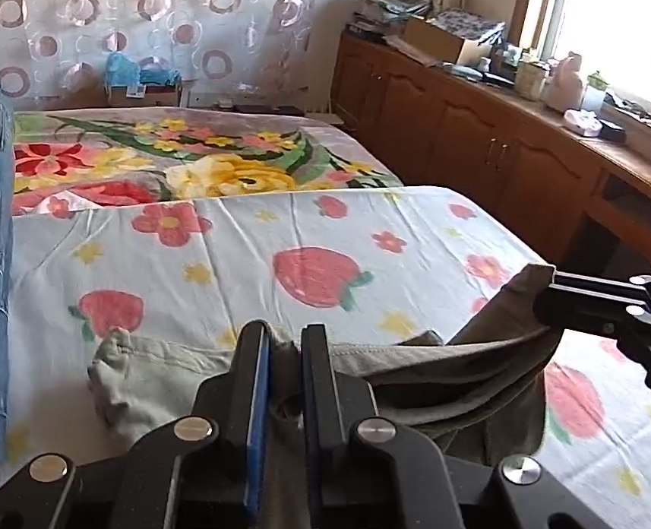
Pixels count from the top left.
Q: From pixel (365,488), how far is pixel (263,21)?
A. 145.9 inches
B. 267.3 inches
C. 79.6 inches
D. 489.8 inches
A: C
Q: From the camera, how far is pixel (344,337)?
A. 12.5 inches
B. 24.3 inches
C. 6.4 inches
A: A
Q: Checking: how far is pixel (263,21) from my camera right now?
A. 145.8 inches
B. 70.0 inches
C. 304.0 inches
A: B
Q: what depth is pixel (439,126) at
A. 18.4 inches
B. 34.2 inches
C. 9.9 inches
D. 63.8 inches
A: D
